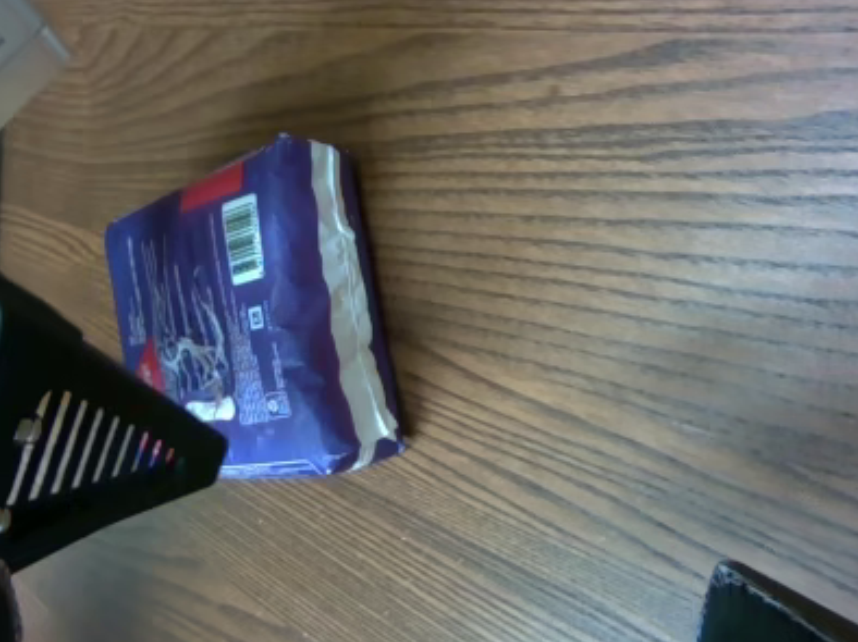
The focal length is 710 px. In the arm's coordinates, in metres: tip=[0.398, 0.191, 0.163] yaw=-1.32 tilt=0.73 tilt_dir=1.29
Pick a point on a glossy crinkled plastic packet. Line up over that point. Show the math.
Glossy crinkled plastic packet: pixel (253, 336)
Spot straight below the gripper: (678, 416)
Error right in the picture: about -0.139 m
Error up in the picture: about 0.022 m
Picture right, in the arm's axes = (cos(yaw), sin(yaw)) = (cos(-1.32), sin(-1.32)) = (0.248, -0.969)
Picture up, in the arm's axes = (-sin(yaw), cos(yaw)) = (0.969, 0.248)
Move = error right * picture right + error up * picture up = -0.139 * (0.248, -0.969) + 0.022 * (0.969, 0.248) = (-0.013, 0.140) m
New position = tip + move = (0.398, 0.191) + (-0.013, 0.140) = (0.385, 0.331) m
Length of the move = sqrt((-0.013)^2 + 0.140^2) = 0.141 m
Lined up already (within 0.02 m)? 0.141 >= 0.02, so no
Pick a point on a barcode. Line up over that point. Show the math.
Barcode: pixel (238, 212)
Spot straight below the gripper: (678, 416)
Error right in the picture: about -0.146 m
Error up in the picture: about 0.069 m
Picture right, in the arm's axes = (cos(yaw), sin(yaw)) = (cos(-1.32), sin(-1.32)) = (0.248, -0.969)
Picture up, in the arm's axes = (-sin(yaw), cos(yaw)) = (0.969, 0.248)
Move = error right * picture right + error up * picture up = -0.146 * (0.248, -0.969) + 0.069 * (0.969, 0.248) = (0.031, 0.159) m
New position = tip + move = (0.398, 0.191) + (0.031, 0.159) = (0.429, 0.350) m
Length of the move = sqrt(0.031^2 + 0.159^2) = 0.162 m
Lined up already (within 0.02 m)? 0.162 >= 0.02, so no
